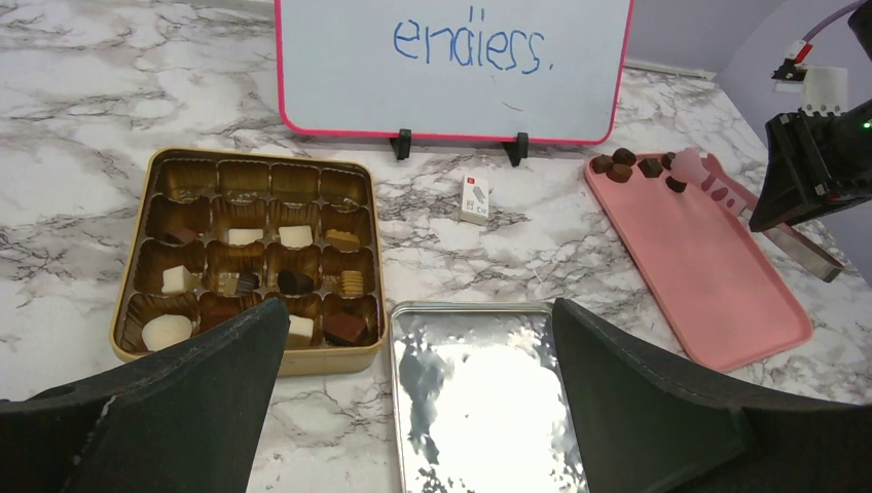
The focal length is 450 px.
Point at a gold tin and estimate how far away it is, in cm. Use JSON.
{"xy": [216, 190], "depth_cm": 38.5}
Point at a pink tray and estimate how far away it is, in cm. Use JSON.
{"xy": [736, 317], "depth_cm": 53.9}
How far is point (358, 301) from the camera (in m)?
0.361
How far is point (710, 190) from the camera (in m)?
0.560
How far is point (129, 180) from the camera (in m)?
0.399
